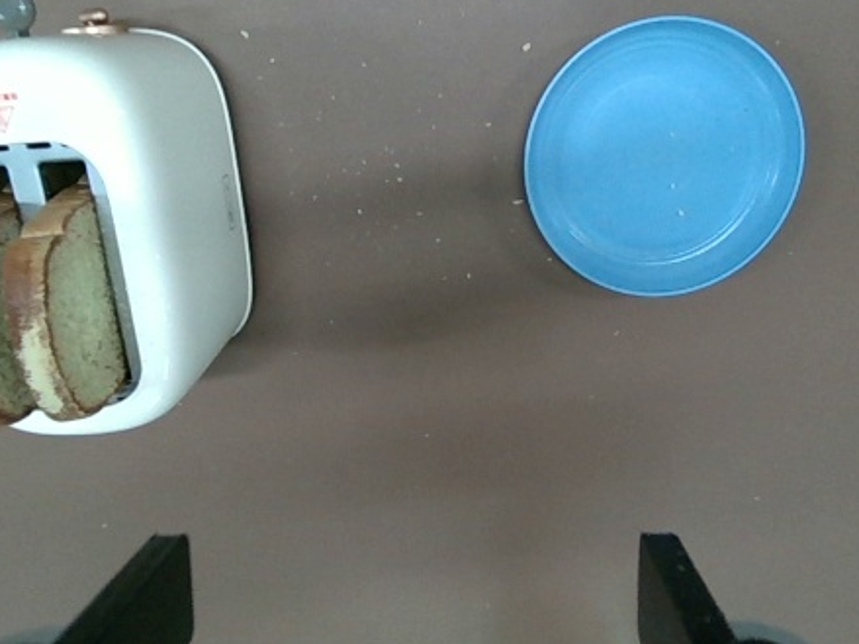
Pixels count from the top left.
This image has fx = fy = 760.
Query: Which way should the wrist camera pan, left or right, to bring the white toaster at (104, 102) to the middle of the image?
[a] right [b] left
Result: b
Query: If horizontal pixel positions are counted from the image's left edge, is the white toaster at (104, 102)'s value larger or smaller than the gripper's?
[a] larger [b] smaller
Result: b
